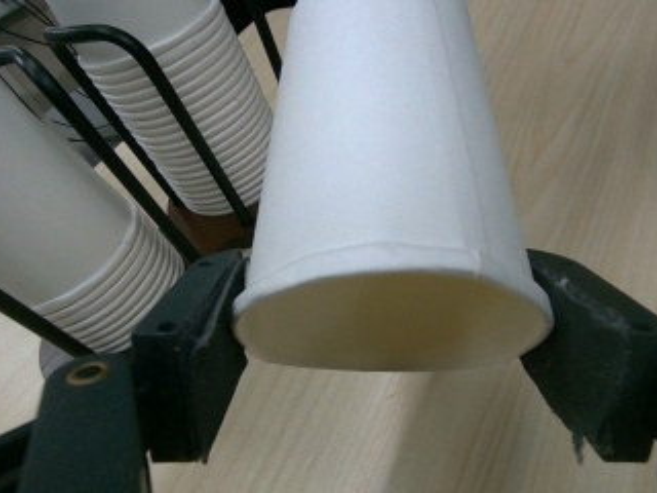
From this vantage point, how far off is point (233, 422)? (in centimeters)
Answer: 19.0 centimeters
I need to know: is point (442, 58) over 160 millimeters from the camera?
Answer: No
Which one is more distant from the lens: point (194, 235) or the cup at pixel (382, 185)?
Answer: Point (194, 235)
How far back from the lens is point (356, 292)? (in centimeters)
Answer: 6.0 centimeters
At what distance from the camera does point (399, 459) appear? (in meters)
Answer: 0.159 meters
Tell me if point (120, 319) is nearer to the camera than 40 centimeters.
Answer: Yes
